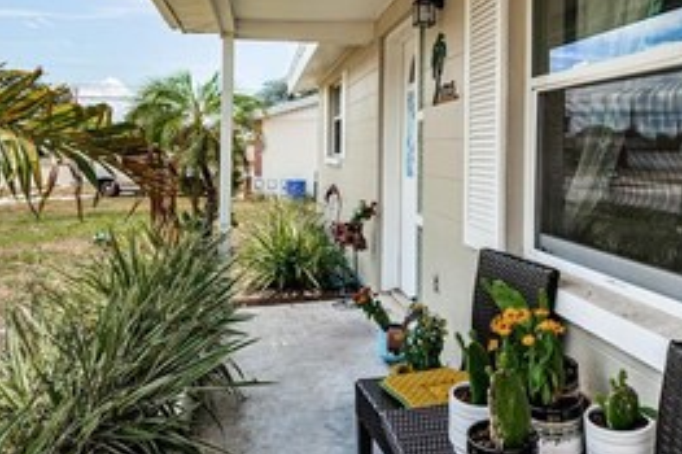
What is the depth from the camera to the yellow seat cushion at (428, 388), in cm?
264.6
